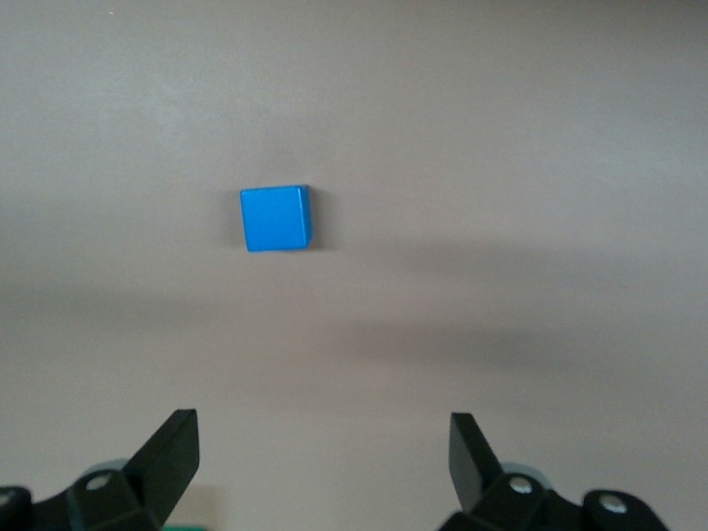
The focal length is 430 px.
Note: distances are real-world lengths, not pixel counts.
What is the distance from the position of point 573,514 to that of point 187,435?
0.376 feet

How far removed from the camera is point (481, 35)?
0.354 m

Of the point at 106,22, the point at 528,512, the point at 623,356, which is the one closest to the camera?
the point at 528,512

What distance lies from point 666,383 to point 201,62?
532 mm

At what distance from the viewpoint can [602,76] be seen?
1.188 feet

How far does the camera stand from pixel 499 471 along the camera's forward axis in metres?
0.114

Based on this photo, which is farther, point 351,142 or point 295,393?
point 295,393

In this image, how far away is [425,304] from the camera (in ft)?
1.327

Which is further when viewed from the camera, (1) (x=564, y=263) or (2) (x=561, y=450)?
(2) (x=561, y=450)

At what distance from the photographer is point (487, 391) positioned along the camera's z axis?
42.5 cm

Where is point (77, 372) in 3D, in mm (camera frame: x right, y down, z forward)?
(-273, 103, 415)

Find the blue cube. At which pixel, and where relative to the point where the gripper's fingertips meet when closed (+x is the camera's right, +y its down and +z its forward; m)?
(276, 218), offset (-0.053, -0.098, 0.175)

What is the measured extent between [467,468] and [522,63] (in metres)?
0.347

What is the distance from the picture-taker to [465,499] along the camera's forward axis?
0.420 feet

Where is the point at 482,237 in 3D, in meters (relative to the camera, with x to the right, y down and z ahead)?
(0.115, -0.027, 0.391)

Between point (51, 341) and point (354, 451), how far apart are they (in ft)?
1.036

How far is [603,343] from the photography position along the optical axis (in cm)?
41.6

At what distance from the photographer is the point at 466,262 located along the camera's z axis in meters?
0.396
